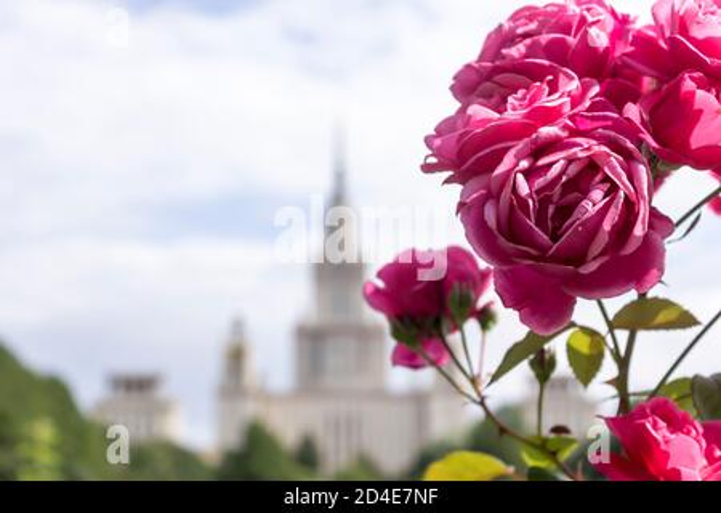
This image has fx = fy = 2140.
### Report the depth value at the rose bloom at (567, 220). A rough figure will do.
35 inches.

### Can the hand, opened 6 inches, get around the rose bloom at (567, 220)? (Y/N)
Y

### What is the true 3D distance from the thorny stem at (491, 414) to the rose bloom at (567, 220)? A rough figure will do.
Around 4 inches.

